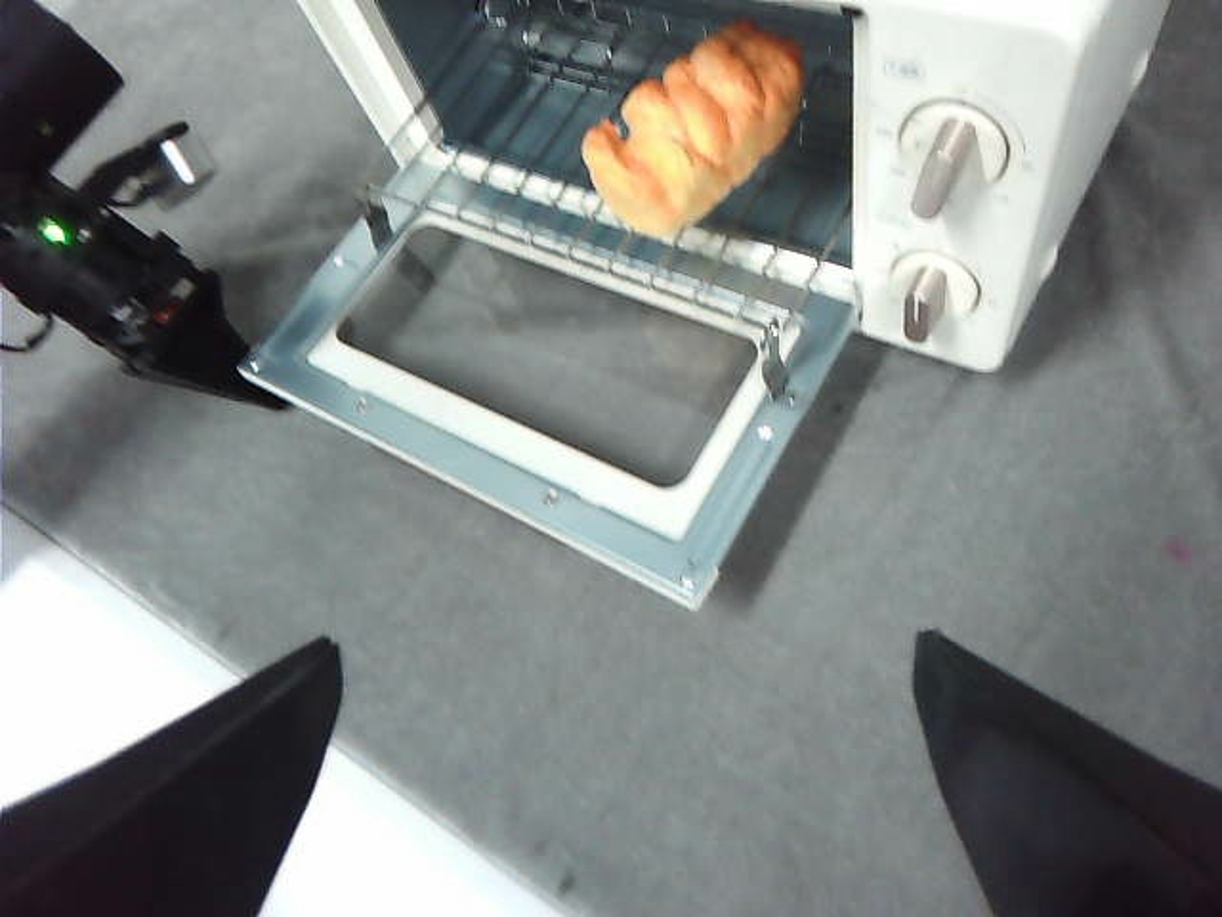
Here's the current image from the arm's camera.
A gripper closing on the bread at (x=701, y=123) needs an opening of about 0.056 m.
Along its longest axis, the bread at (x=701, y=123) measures 0.108 m.
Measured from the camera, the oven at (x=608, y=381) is 0.471 m away.
